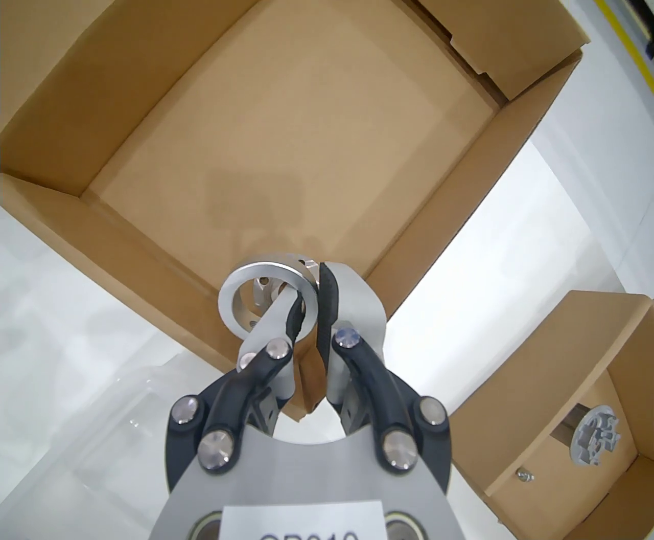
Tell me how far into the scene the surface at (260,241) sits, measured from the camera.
18.7cm
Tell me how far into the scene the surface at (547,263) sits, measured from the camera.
23.0cm
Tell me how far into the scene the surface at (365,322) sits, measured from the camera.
8.7cm
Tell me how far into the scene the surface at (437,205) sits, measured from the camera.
18.5cm
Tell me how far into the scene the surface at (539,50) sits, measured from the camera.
14.8cm
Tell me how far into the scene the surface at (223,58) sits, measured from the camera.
17.2cm
